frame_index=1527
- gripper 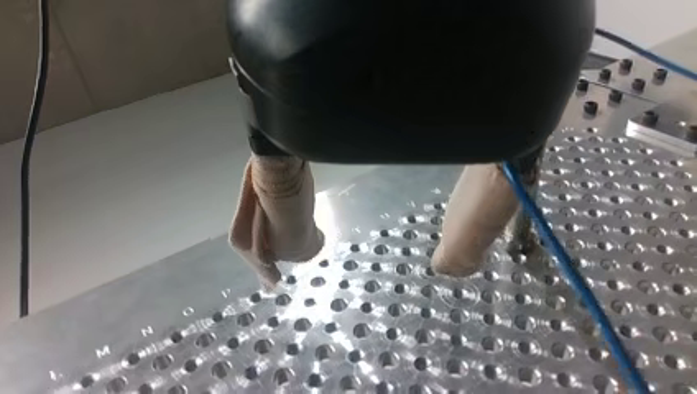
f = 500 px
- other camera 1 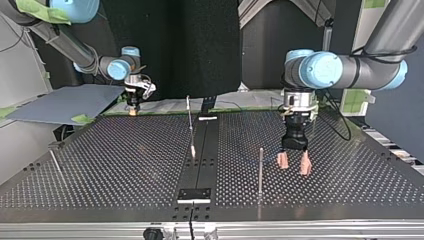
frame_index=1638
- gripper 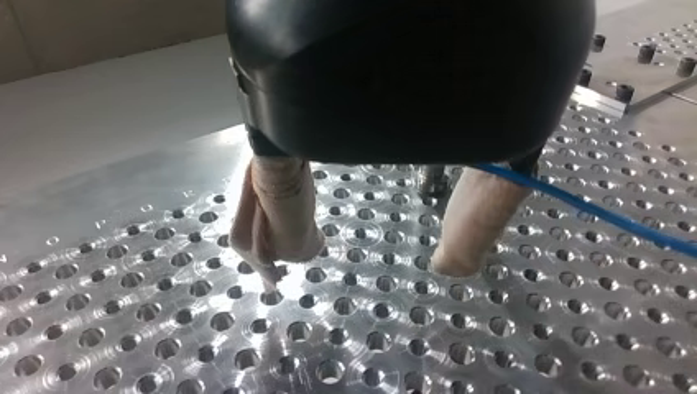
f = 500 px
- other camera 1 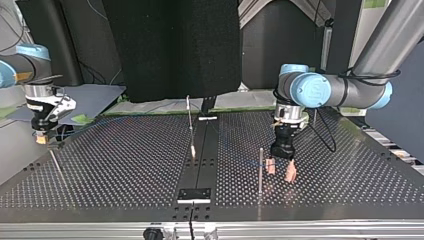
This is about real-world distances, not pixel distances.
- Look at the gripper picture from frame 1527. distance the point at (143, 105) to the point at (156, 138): 0.38 metres
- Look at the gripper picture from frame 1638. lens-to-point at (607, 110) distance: 0.31 metres
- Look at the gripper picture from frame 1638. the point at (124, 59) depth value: 2.22 metres
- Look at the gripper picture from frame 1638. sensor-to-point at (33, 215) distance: 0.23 metres
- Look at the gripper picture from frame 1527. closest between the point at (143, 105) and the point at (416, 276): the point at (416, 276)
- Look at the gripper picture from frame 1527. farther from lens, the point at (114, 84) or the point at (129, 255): the point at (114, 84)
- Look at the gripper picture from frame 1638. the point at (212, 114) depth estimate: 1.83 metres
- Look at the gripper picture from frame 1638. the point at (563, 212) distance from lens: 0.23 metres
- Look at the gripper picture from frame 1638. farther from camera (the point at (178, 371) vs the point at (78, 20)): the point at (78, 20)
